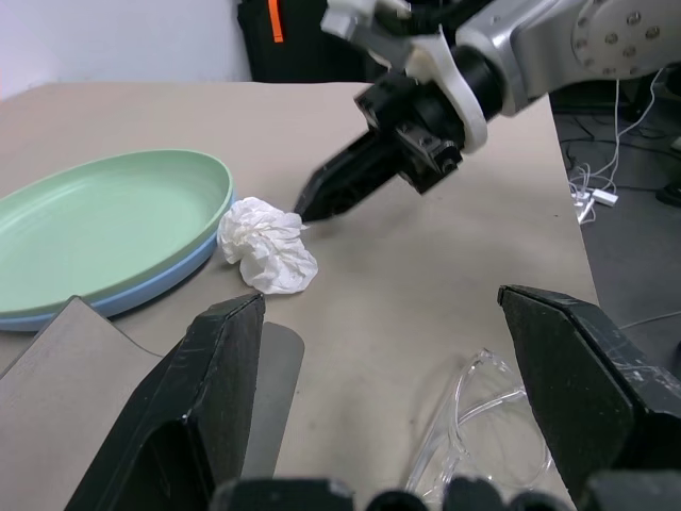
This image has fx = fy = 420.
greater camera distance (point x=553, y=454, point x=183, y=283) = point x=183, y=283
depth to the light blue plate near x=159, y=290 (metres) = 0.238
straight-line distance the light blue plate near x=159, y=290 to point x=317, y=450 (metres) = 0.130
